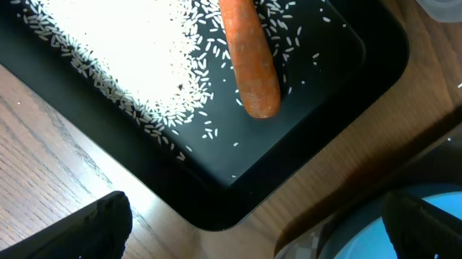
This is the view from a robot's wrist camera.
Q: Straight-line check: does the black tray at 212,197 lie within 0.3 m of the fingertips?
A: yes
Q: Image question: is the black tray at 212,197 up or down from the carrot stick at 251,59?
A: down
